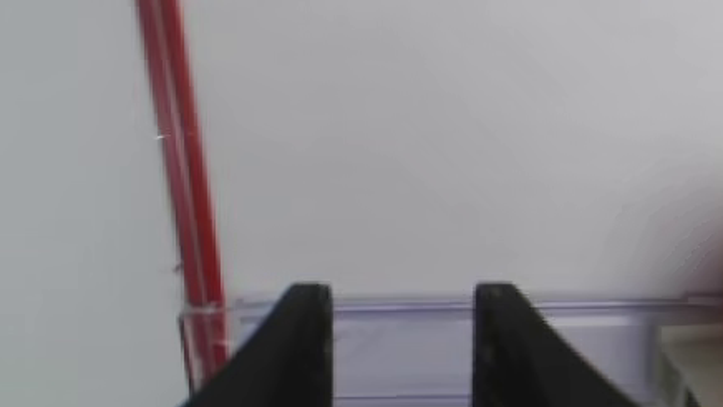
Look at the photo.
To line the gripper up with the red strip, it needs to move 5.4 cm left.
The axial distance from the jaws to the red strip is 10.1 cm.
